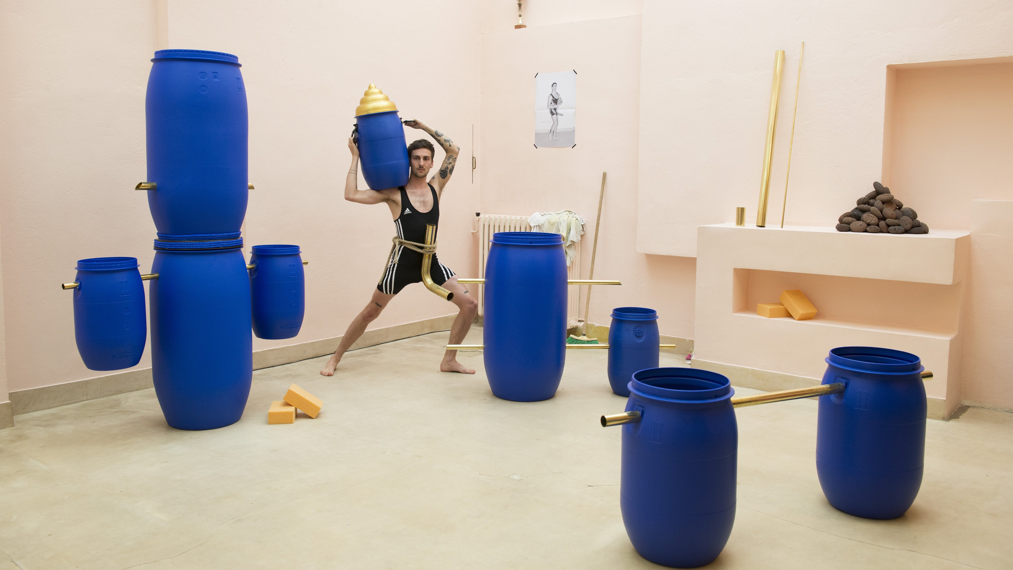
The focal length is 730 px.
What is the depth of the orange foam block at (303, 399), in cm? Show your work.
Edge pixels: (287, 391), (319, 410)
Physical span ~ 18.8 cm
Span in pixels = sqrt((319 - 287)**2 + (410 - 391)**2) = 37 px
Distance = focal length * physical span / span in pixels = 730 * 18.8 / 37 = 370.9 cm
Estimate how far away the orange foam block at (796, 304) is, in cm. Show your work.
Edge pixels: (785, 290), (809, 319)
Physical span ~ 22.2 cm
Span in pixels = sqrt((809 - 785)**2 + (319 - 290)**2) = 38 px
Distance = focal length * physical span / span in pixels = 730 * 22.2 / 38 = 426.5 cm
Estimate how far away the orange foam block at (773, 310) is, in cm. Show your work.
Edge pixels: (756, 311), (788, 310)
Physical span ~ 18.5 cm
Span in pixels = sqrt((788 - 756)**2 + (311 - 310)**2) = 32 px
Distance = focal length * physical span / span in pixels = 730 * 18.5 / 32 = 422.0 cm
